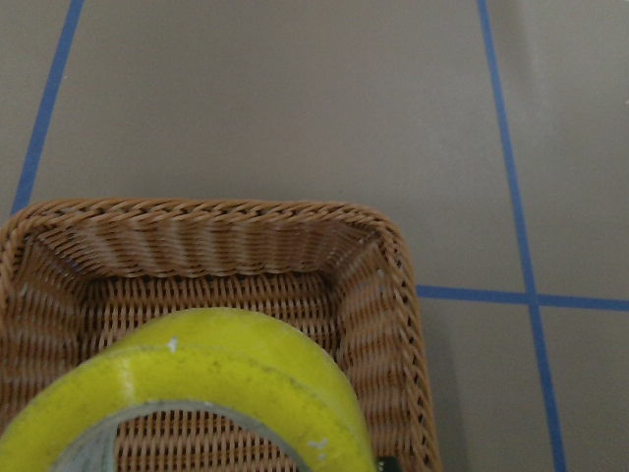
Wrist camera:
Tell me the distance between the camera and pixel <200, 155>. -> around 0.370 m
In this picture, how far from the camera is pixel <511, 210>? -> around 0.410 m
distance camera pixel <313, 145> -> around 0.394 m
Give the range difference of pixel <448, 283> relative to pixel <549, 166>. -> around -0.065 m
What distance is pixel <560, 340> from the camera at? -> around 0.373 m
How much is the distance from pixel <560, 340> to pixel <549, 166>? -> around 0.167 m
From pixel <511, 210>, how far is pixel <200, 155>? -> around 0.275 m
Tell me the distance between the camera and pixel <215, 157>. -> around 0.372 m
